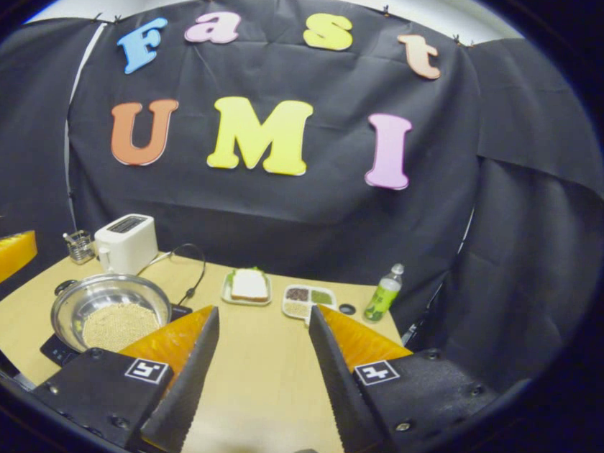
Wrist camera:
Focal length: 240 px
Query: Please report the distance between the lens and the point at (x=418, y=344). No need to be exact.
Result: Its depth is about 37 inches.
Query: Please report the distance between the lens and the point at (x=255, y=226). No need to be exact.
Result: Its depth is about 33 inches.
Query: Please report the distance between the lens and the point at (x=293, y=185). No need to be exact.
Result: Its depth is about 32 inches.
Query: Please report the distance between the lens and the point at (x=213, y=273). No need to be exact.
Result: Its depth is about 29 inches.
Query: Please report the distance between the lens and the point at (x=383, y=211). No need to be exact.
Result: Its depth is about 34 inches.
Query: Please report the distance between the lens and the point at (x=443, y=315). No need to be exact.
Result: Its depth is about 33 inches.
